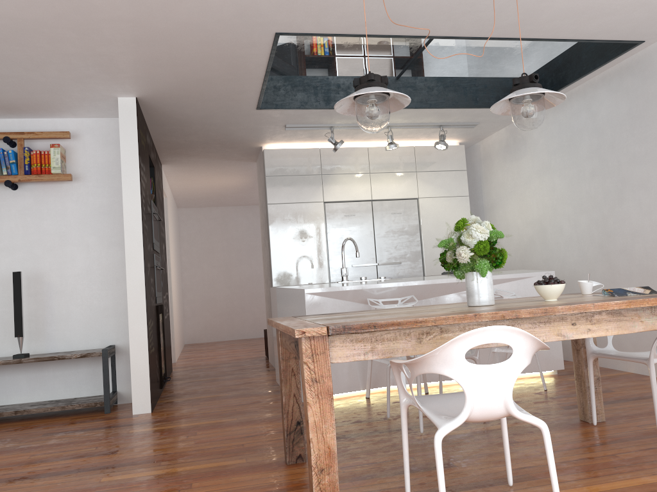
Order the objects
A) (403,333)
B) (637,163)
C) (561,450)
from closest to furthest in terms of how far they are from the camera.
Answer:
(403,333) → (561,450) → (637,163)

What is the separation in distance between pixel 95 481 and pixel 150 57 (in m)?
2.65

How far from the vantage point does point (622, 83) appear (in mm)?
4569

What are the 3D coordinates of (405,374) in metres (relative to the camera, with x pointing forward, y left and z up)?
(2.19, -0.30, -0.50)

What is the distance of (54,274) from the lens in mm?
4851

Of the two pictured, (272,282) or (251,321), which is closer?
(272,282)

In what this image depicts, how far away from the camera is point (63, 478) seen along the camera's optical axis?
2910 millimetres

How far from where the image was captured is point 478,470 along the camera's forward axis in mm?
2583

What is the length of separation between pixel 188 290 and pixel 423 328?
8.74 meters

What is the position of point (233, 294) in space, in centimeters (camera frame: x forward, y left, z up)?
(1063, 177, -90)

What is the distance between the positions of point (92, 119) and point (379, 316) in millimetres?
3683

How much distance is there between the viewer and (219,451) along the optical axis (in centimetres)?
320

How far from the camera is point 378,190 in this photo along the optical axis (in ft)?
21.4

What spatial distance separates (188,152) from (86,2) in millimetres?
3401

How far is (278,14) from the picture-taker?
11.0 feet

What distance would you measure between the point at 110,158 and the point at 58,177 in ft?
1.52

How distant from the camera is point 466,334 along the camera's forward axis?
190 centimetres

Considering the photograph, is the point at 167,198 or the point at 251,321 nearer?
the point at 167,198

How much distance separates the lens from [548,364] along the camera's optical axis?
4.69 metres

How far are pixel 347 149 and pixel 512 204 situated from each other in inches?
76.5

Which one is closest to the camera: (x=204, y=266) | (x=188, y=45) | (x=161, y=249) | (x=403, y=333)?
(x=403, y=333)

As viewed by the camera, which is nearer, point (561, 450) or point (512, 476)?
point (512, 476)

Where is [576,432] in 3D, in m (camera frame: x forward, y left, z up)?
(3.08, -1.34, -1.01)
